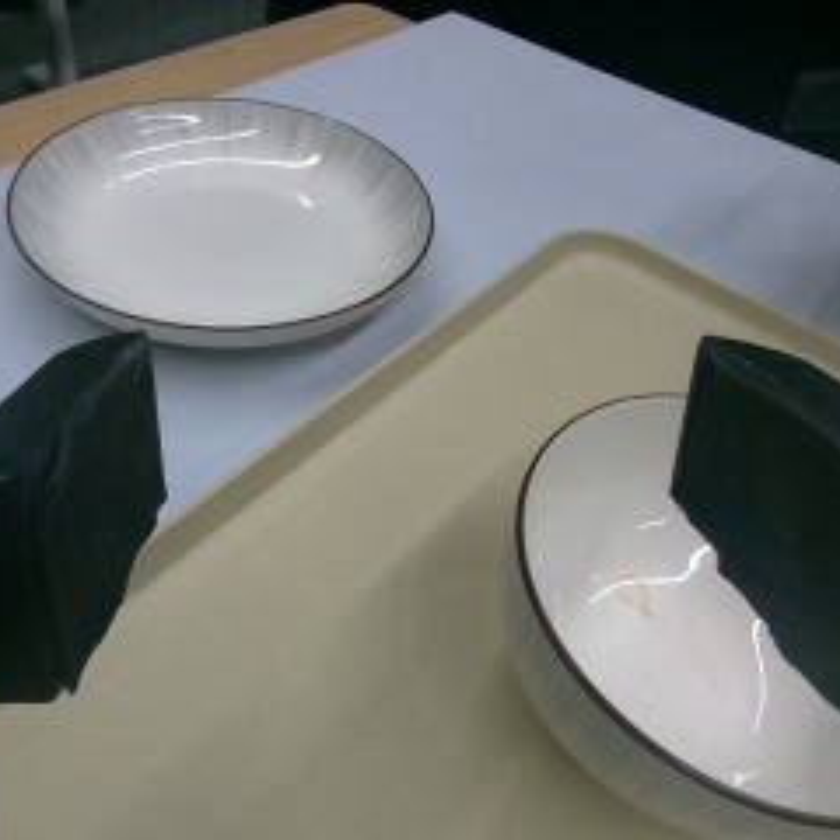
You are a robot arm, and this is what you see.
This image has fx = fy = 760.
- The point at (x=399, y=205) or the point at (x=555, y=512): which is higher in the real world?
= point at (x=555, y=512)
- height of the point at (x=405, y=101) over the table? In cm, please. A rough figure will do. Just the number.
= 0
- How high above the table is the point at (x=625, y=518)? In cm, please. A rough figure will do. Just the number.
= 4
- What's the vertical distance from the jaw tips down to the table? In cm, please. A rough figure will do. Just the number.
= 14
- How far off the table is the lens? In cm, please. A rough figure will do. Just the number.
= 21
